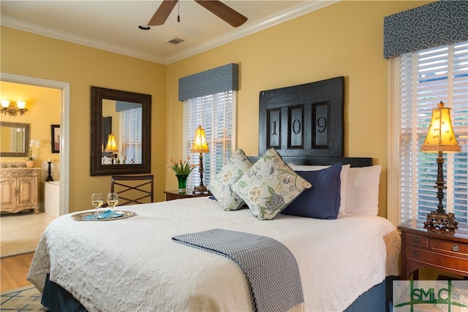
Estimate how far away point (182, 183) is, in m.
4.19
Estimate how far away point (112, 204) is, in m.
2.43
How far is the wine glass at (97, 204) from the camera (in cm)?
233.4
